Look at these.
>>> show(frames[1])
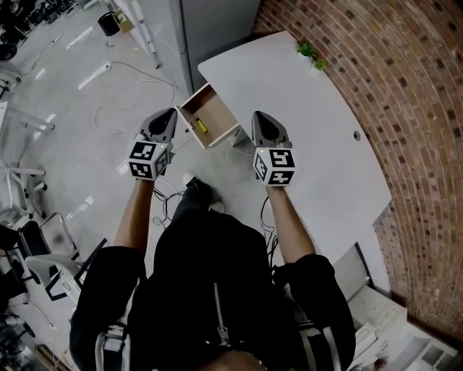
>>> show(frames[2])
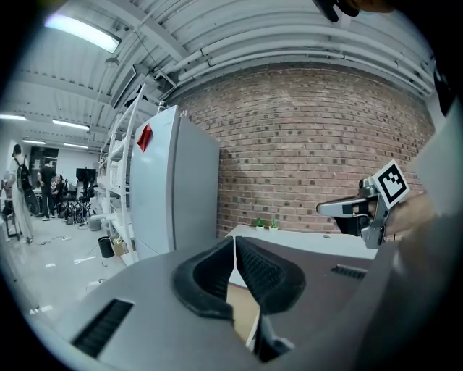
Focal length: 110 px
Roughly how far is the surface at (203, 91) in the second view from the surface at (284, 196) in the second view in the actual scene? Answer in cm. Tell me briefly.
~156.6 cm
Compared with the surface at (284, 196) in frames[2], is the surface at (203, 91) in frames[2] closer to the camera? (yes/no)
no
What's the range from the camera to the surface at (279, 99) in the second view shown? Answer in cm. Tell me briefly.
I'd say 80.9 cm.
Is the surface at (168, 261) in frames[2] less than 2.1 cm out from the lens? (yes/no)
no
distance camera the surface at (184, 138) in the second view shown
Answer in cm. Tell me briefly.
Maybe 56.0 cm.
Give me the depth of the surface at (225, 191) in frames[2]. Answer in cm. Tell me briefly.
Approximately 101.5 cm.
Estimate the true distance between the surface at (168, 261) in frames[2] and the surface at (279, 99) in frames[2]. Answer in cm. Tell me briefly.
Roughly 122.7 cm in a straight line.
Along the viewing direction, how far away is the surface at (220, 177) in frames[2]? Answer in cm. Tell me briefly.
The surface at (220, 177) in frames[2] sits about 103.6 cm away.
